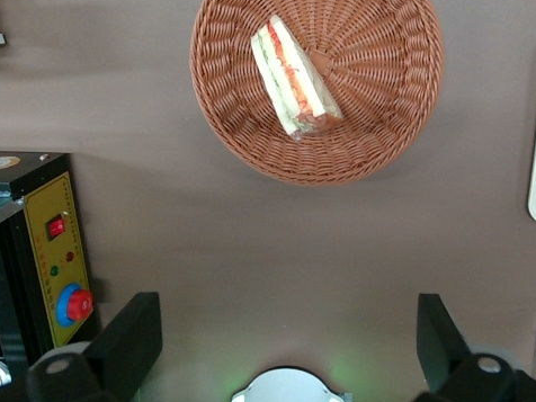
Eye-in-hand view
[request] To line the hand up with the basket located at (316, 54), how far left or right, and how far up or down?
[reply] right: 0.4 cm; up: 11.8 cm
